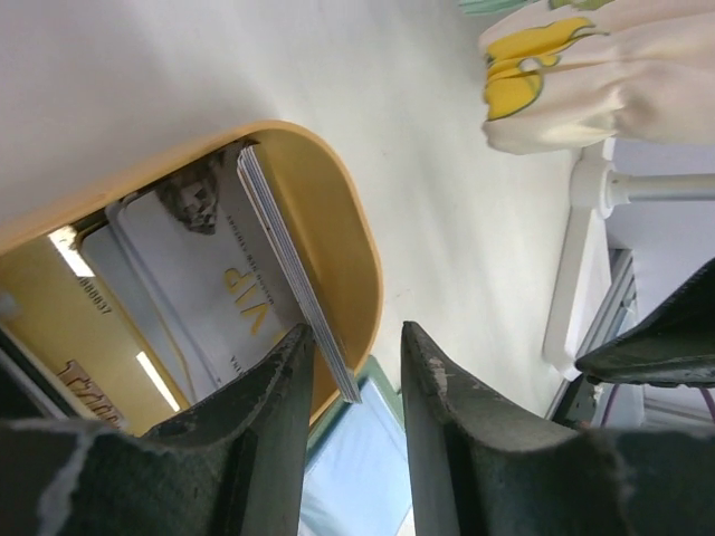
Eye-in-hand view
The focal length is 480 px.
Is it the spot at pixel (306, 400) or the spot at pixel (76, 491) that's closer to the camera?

the spot at pixel (76, 491)

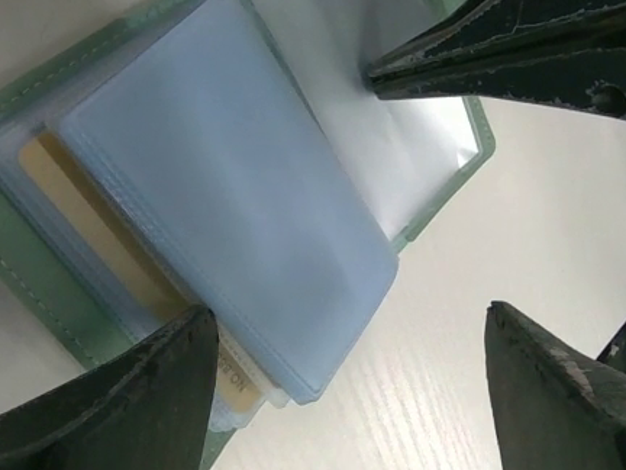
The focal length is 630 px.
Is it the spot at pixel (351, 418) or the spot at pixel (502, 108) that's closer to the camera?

the spot at pixel (351, 418)

